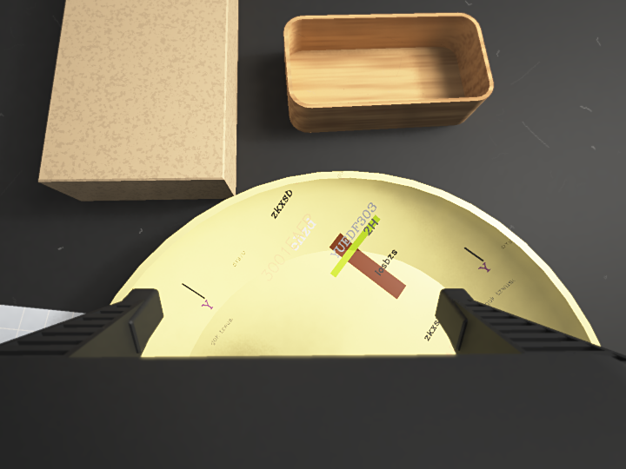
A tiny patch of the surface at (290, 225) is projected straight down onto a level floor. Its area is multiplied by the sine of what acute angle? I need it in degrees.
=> 58
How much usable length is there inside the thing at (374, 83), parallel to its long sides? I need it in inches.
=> 4
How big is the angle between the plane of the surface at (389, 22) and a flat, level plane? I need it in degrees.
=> 89
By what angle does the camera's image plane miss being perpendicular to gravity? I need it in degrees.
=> 12
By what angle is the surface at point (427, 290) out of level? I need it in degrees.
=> 0
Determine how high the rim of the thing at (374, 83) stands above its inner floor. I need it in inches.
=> 1
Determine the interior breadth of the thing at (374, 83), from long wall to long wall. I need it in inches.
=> 2
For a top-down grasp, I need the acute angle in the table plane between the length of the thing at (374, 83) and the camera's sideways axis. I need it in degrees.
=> 5
